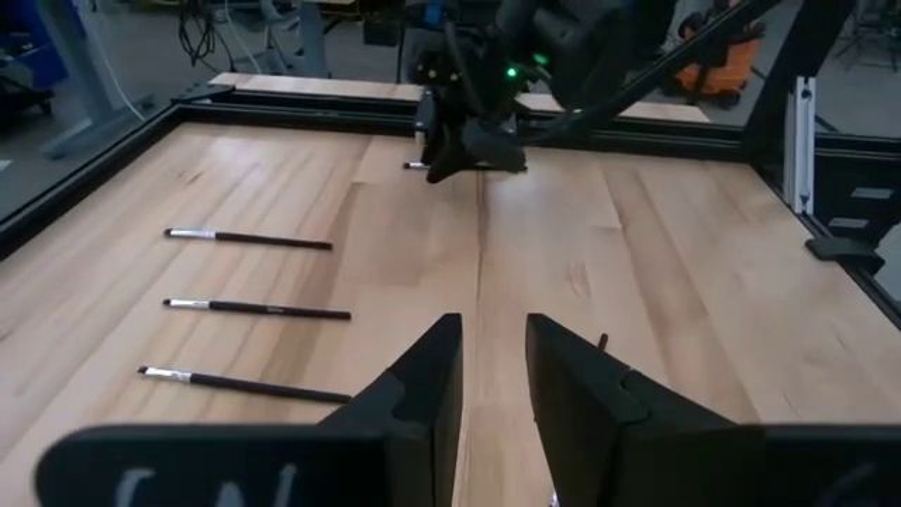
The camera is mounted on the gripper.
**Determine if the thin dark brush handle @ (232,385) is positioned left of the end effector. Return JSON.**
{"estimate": true}

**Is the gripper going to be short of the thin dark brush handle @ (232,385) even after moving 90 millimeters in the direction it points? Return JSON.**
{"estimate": true}

